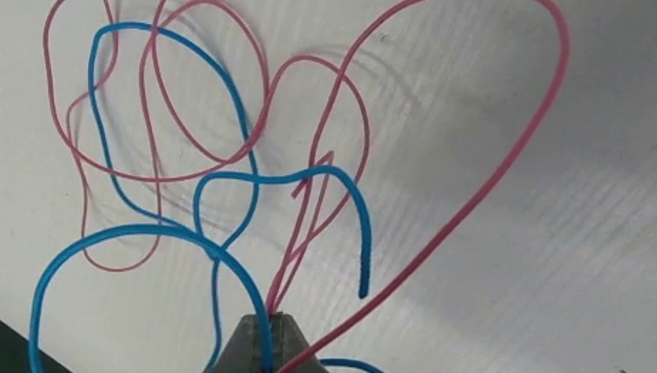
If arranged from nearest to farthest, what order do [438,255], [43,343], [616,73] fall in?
[616,73], [438,255], [43,343]

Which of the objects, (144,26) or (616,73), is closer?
(616,73)

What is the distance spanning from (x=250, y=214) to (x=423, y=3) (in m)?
0.09

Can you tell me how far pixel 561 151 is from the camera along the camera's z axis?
16.1 cm

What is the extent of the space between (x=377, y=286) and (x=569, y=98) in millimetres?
82

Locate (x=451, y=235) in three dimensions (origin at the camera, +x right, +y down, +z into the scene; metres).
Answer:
(0.036, 0.015, 0.183)

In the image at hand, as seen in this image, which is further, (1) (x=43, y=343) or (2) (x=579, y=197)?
(1) (x=43, y=343)

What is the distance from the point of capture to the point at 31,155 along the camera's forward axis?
9.80 inches

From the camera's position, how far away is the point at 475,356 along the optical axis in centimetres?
19.7

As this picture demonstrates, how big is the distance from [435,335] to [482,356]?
1.6 cm

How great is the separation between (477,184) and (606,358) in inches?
2.48

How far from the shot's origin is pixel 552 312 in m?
0.18

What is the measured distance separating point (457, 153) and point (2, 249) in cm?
23.1

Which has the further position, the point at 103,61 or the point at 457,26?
the point at 103,61

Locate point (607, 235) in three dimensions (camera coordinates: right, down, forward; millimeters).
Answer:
(72, 13, 164)

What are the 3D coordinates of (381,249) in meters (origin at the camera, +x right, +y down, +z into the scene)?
(0.016, 0.020, 0.195)

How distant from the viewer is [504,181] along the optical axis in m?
0.17

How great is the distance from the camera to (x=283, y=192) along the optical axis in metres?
0.20

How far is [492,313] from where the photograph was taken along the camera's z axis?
0.19m

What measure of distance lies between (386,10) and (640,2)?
5.7cm

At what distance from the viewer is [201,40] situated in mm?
192

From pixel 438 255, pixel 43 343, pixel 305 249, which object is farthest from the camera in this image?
pixel 43 343

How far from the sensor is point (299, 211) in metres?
0.20
